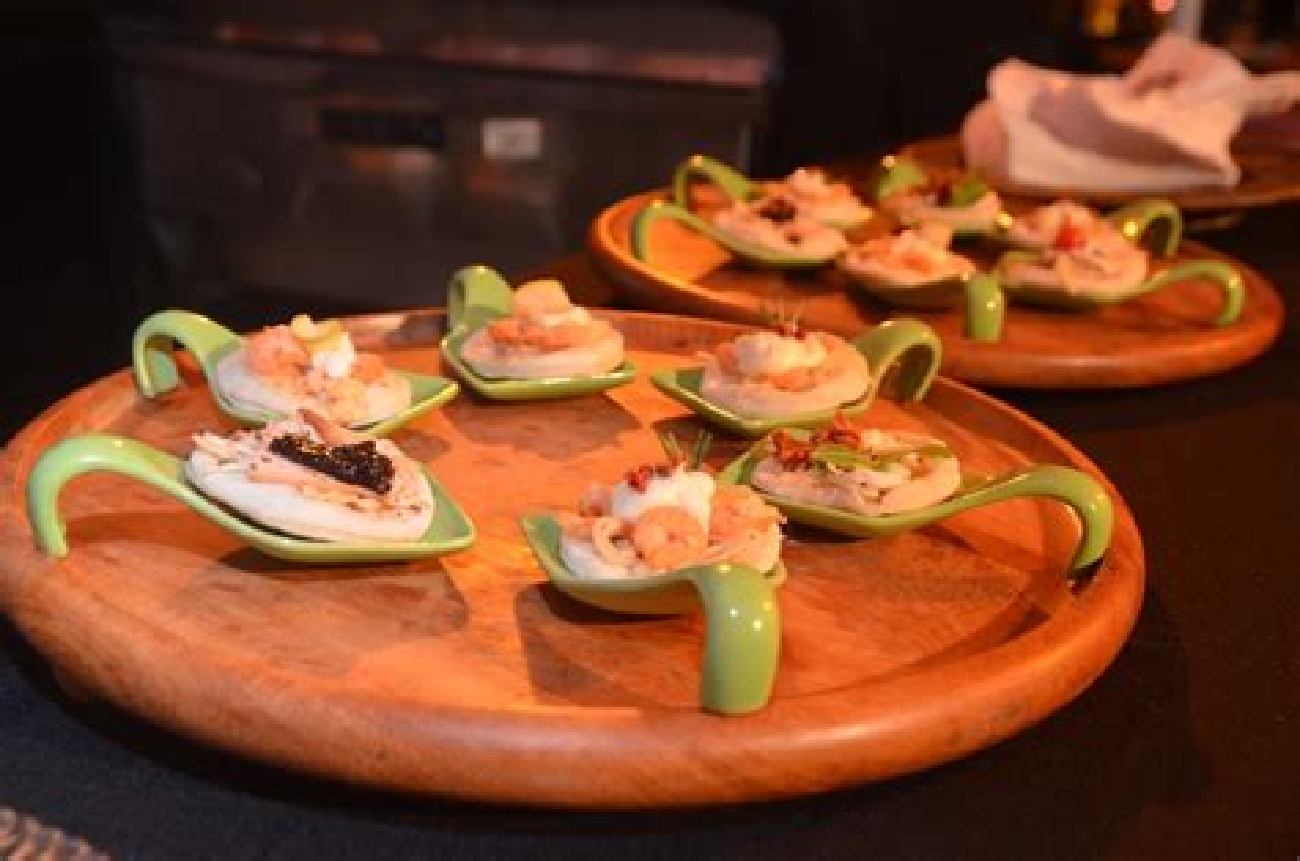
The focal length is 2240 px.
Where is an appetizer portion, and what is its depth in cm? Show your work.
Pixel: (316, 481)
Endpoints: (190, 456), (434, 505)
Size in the image = sqrt((434 - 190)^2 + (505 - 456)^2) = 249 px
Physical size: about 7.6 cm
Depth = focal length * physical size / size in the image = 2240 * 7.6 / 249 = 68.4 cm
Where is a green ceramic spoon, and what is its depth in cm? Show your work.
Pixel: (220, 516)
Endpoints: (28, 478), (467, 544)
Size in the image = sqrt((467 - 28)^2 + (544 - 478)^2) = 444 px
Physical size: about 13.1 cm
Depth = focal length * physical size / size in the image = 2240 * 13.1 / 444 = 66.1 cm
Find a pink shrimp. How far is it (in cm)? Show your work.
Pixel: (667, 538)
Endpoints: (632, 530), (706, 544)
Size in the image = sqrt((706 - 632)^2 + (544 - 530)^2) = 75 px
Physical size: about 2.2 cm
Depth = focal length * physical size / size in the image = 2240 * 2.2 / 75 = 65.7 cm
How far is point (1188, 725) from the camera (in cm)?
64.6
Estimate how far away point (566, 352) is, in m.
0.825
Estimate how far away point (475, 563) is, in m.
0.695
